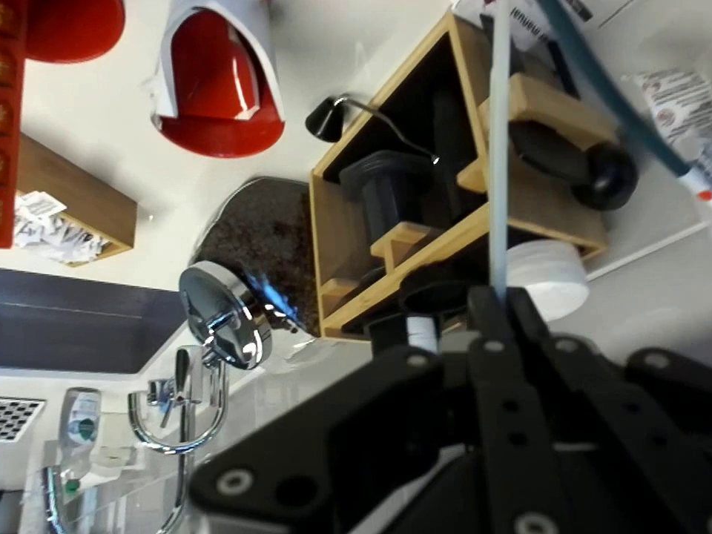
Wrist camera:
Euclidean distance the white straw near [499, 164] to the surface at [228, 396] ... 91.7 centimetres.
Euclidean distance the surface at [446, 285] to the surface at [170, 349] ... 90.4 centimetres.
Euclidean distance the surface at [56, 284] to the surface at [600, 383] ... 132.7 centimetres.
